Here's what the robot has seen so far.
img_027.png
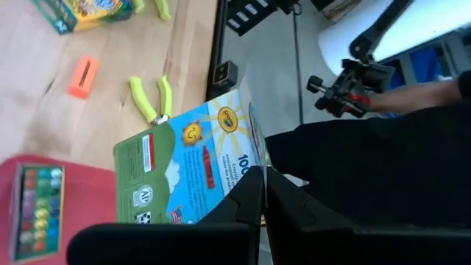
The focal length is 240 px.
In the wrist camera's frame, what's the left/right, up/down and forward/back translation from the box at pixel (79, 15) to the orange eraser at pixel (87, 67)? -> right by 0.7 centimetres, down by 6.9 centimetres, forward by 0.7 centimetres
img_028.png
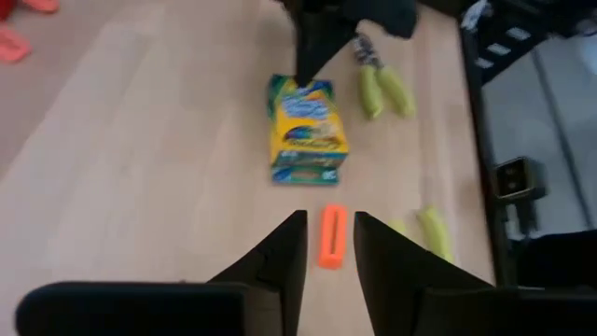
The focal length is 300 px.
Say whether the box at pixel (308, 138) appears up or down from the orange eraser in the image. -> up
